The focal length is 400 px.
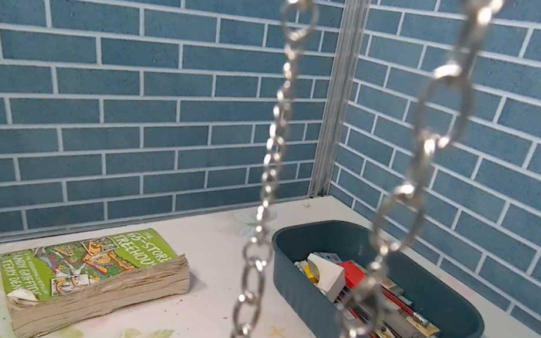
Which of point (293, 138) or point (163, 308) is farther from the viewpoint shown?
point (293, 138)

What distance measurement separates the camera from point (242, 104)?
2.456ft

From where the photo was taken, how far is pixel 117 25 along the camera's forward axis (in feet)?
1.934

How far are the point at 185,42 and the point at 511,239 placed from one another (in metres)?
0.561

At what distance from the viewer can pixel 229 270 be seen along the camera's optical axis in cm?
54.8

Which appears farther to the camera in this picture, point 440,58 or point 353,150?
point 353,150

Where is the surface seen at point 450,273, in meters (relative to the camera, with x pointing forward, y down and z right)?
(0.665, 0.166, 0.297)

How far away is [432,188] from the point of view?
693 mm

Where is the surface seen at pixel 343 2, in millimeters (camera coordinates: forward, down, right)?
(795, -280, 131)

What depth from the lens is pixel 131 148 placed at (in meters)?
0.658

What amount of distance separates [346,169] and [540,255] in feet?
1.254

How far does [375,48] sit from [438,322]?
488 millimetres

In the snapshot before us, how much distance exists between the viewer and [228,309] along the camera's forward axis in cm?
47.4

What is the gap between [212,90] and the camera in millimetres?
708

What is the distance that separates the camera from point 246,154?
79.2 centimetres

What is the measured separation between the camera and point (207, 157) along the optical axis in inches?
29.26

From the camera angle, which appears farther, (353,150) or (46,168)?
(353,150)

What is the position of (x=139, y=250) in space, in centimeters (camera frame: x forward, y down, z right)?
(49.7, 10.1, -17.2)

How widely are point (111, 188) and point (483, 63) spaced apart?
1.977 ft

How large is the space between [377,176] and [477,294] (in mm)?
269

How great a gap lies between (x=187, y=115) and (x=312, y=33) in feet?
0.914

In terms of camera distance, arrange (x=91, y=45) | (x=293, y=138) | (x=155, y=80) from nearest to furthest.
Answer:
(x=91, y=45), (x=155, y=80), (x=293, y=138)

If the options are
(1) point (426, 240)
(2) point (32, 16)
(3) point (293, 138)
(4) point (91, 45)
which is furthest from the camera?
(3) point (293, 138)
